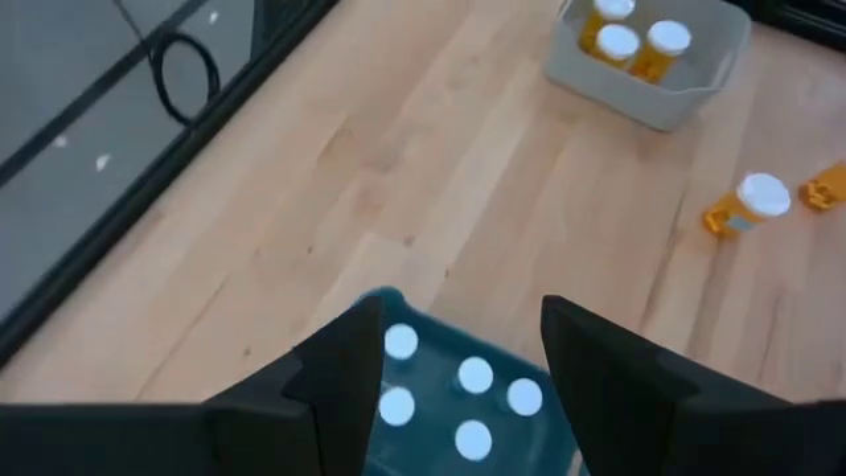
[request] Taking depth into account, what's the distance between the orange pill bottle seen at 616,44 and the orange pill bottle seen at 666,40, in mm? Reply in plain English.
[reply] About 59 millimeters, straight-line.
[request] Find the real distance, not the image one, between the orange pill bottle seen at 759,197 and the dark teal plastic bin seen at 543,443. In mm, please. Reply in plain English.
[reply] I'd say 306 millimeters.
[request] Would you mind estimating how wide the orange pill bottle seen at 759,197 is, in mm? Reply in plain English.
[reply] Roughly 42 millimeters.
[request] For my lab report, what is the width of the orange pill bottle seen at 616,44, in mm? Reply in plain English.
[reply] I'd say 44 millimeters.
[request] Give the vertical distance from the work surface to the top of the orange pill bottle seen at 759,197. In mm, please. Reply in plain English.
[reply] Its top is 66 millimeters up.
